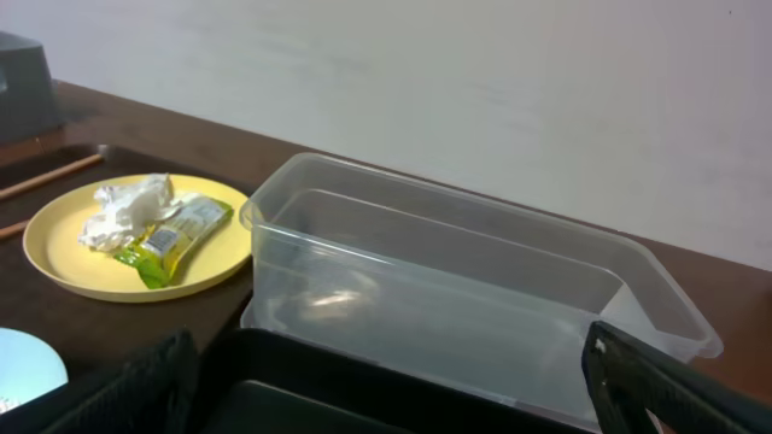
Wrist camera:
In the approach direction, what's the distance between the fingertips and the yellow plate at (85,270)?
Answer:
Approx. 18.7 centimeters.
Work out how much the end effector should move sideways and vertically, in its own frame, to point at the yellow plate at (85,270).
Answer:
23.6 centimeters to the left, 9.6 centimeters down.
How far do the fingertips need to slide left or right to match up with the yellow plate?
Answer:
23.6 centimeters to the left.
